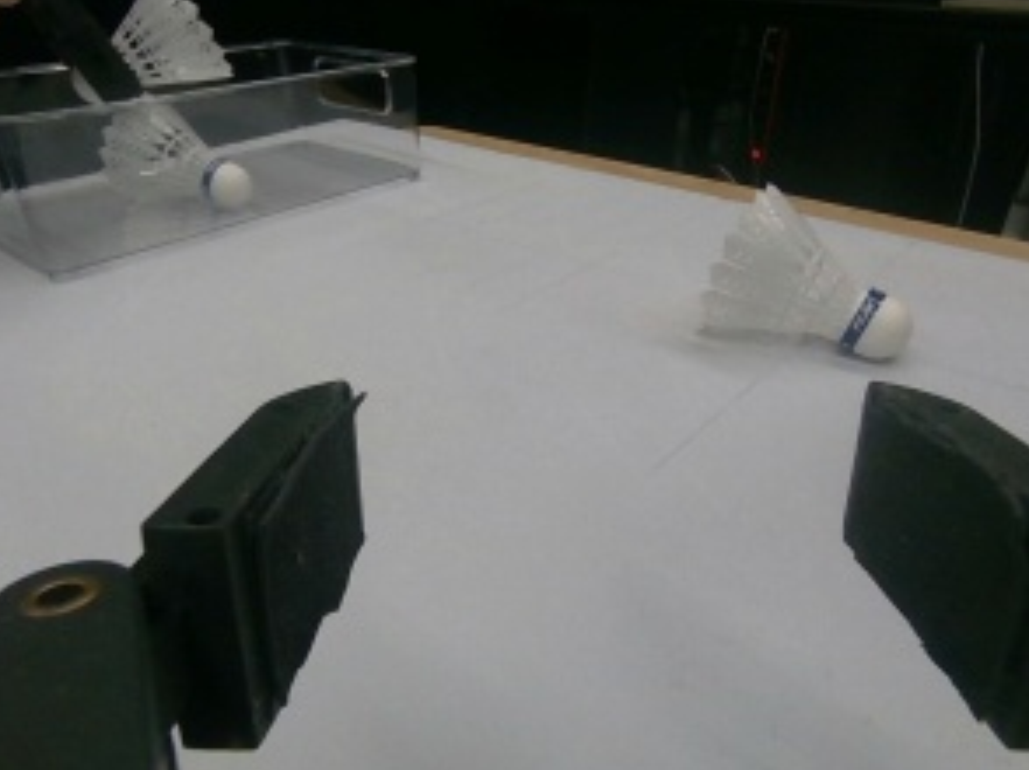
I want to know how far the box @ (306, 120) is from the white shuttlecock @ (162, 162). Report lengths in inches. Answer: 3.5
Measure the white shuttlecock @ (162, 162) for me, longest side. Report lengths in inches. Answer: 2.4
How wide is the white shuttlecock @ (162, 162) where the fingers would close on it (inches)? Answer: 1.6
